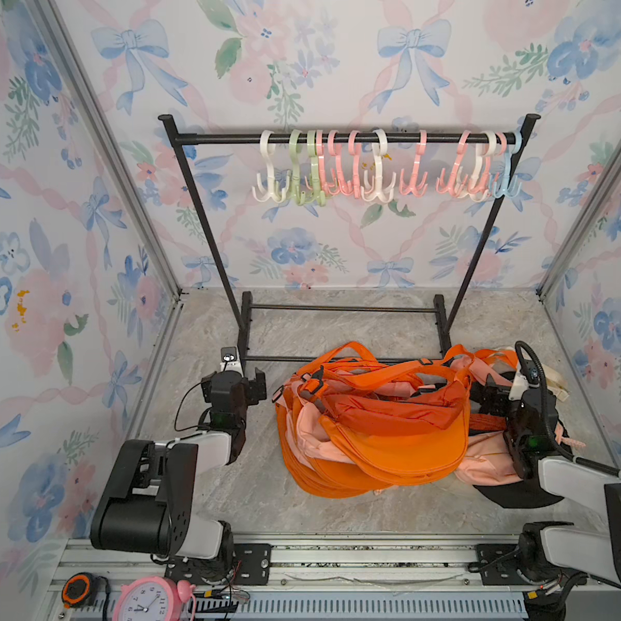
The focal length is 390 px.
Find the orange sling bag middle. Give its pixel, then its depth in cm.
(314, 481), 83.2 cm
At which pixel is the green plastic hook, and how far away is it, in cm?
(296, 138), 66.5 cm
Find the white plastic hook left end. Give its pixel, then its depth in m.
(275, 190), 0.735 m
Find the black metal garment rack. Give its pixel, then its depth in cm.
(269, 328), 113.9 cm
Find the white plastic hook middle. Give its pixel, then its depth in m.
(379, 141), 0.665 m
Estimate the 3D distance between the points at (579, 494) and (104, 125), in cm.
114.9
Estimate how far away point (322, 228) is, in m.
1.107
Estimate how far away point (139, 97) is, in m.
0.832
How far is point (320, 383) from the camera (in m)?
0.862
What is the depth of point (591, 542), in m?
0.538
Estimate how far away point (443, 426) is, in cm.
71.7
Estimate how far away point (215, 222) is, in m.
1.072
